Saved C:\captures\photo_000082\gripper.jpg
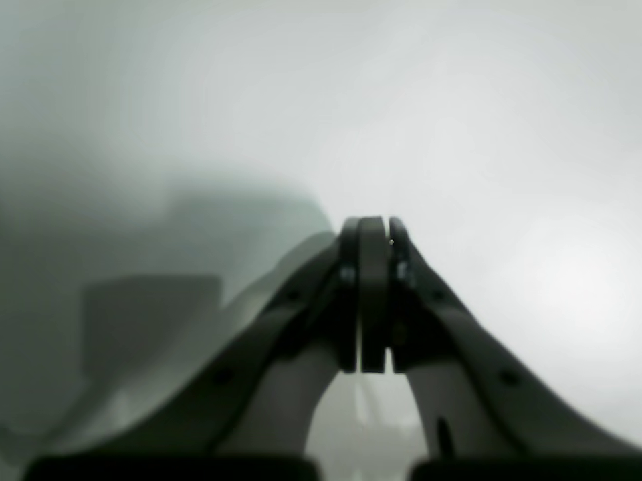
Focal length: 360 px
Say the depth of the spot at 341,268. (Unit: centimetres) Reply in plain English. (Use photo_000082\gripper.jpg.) Depth: 9 centimeters.
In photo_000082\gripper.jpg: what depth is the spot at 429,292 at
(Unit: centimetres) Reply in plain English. It's 8 centimeters away.
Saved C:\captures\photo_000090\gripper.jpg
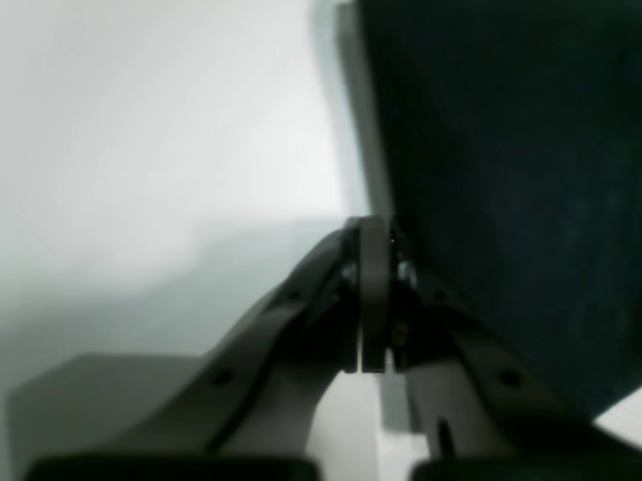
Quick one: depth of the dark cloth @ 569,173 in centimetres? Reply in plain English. Roughly 13 centimeters from the viewpoint.
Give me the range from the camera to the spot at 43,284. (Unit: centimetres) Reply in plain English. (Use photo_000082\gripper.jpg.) I'd say 15 centimeters.
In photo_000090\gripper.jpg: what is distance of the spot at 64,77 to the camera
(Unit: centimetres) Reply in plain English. Roughly 11 centimeters.
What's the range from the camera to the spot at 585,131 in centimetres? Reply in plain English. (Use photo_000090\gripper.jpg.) Depth: 13 centimeters.
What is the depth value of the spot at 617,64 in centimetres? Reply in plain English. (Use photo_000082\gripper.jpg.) It's roughly 12 centimeters from the lens.
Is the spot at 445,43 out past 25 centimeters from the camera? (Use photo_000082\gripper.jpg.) Nope.
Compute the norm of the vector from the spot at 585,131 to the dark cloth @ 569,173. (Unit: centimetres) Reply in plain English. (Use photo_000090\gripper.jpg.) It's about 2 centimeters.
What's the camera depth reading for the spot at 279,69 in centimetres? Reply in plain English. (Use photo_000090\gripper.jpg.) 12 centimeters from the camera.
